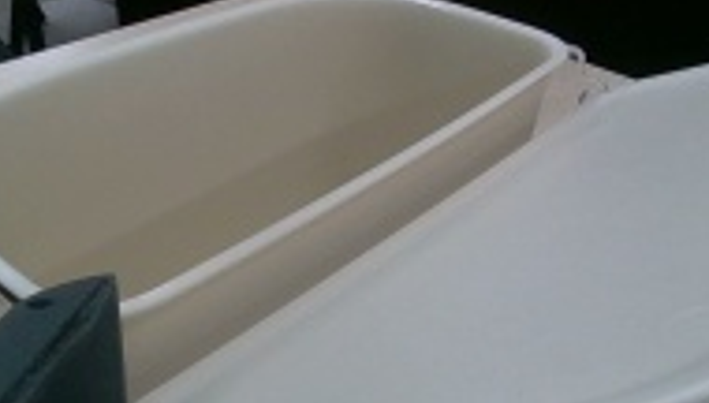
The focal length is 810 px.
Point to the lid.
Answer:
(621, 255)

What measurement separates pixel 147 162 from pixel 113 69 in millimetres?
25

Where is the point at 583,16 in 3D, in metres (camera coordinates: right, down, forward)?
(0.228, -0.183, 0.833)

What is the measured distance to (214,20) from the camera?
0.21 meters

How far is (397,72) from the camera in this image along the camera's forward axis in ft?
0.79

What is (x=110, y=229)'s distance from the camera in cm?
19.6

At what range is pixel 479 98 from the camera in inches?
9.00

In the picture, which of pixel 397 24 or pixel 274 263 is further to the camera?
pixel 397 24

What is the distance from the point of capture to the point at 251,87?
0.22 metres

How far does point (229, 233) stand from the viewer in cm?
22.8

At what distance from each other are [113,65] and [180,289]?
0.09 meters

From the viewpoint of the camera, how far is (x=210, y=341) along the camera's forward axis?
4.79 inches

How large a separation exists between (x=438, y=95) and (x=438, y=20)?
0.068 feet

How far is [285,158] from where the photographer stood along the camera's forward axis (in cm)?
23.7

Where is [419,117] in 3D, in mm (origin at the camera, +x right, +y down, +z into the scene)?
(19, -24, 241)

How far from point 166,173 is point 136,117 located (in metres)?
0.02
